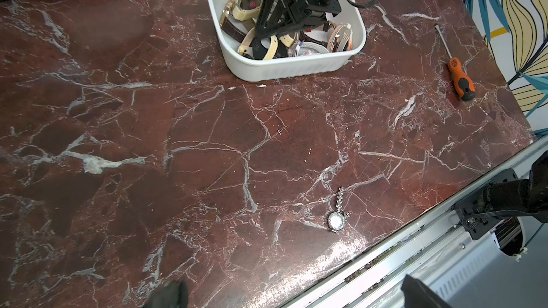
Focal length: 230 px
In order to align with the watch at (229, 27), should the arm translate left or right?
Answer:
Left.
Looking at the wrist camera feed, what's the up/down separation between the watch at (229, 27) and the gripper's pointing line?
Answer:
Up 4.1 inches.
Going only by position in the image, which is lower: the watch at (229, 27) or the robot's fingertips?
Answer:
The robot's fingertips.
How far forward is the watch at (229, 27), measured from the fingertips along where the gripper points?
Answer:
13.3 inches.
